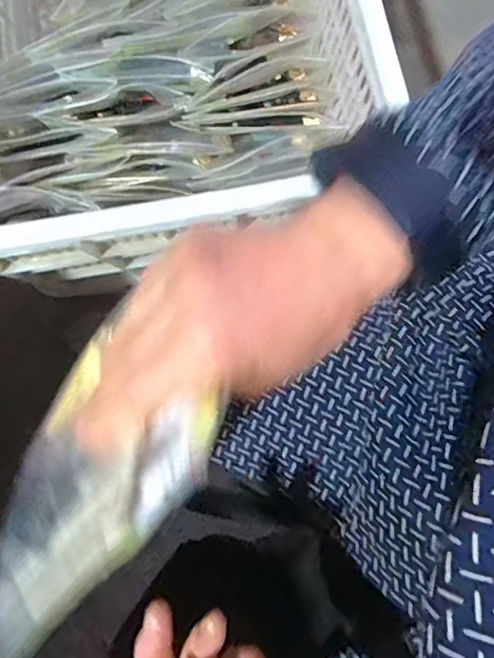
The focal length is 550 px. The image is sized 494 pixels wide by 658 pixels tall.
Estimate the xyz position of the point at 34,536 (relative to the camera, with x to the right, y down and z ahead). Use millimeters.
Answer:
(-95, 88, 278)

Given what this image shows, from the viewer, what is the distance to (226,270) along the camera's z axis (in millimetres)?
229

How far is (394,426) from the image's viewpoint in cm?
38.8

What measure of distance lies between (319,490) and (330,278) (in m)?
0.264

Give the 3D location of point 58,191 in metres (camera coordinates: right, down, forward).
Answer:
(-0.179, -0.134, 0.510)

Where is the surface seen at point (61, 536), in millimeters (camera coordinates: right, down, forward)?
(-84, 88, 279)

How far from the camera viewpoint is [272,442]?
0.462 meters

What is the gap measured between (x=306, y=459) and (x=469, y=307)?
17.2 centimetres

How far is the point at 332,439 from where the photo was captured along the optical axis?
44.9 cm

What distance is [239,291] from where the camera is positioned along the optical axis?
226 mm

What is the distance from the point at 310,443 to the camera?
455 millimetres

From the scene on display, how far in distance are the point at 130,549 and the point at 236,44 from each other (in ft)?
1.742

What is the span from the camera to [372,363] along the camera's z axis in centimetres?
43.9

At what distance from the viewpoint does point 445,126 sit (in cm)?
24.1

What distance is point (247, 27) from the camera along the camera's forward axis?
1.716 ft
